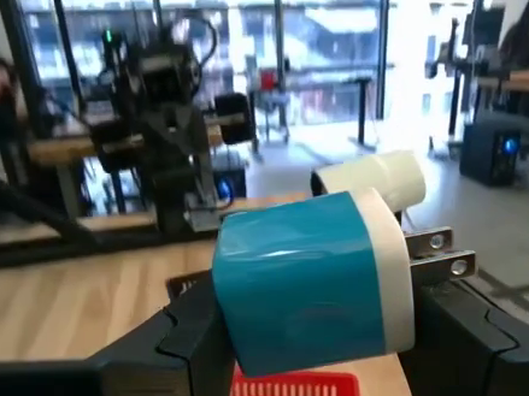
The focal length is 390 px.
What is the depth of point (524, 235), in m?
2.386
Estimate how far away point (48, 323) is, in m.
0.502
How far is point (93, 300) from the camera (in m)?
0.547
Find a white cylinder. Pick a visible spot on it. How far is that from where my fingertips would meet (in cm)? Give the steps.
Where the fingertips would meet: at (321, 280), depth ≈ 10.9 cm
White cylinder: at (388, 172), depth ≈ 56.6 cm
Ahead = object depth − fingertip depth = 56.6 − 10.9 = 45.7 cm
Right of the fingertips ≈ 14.0 cm
Down from the fingertips ≈ -7.7 cm
Straight-line distance = √(ahead² + right² + down²) = √(45.7² + 14.0² + (-7.7)²) = 48.4 cm
